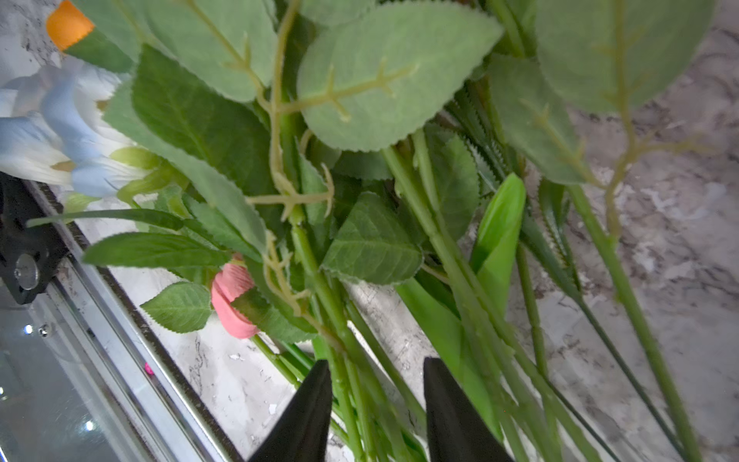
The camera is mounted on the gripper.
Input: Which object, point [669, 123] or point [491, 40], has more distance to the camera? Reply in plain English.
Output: Of point [669, 123] and point [491, 40], the one with the larger depth is point [669, 123].
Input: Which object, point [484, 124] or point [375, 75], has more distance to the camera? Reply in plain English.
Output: Of point [484, 124] and point [375, 75], the one with the larger depth is point [484, 124].
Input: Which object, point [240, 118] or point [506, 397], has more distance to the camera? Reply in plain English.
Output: Of point [240, 118] and point [506, 397], the one with the larger depth is point [506, 397].
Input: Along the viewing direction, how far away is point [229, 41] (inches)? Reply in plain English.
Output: The estimated depth of point [229, 41] from the camera is 2.7 inches.
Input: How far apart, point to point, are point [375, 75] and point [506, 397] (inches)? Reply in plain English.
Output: Point [375, 75] and point [506, 397] are 4.9 inches apart.
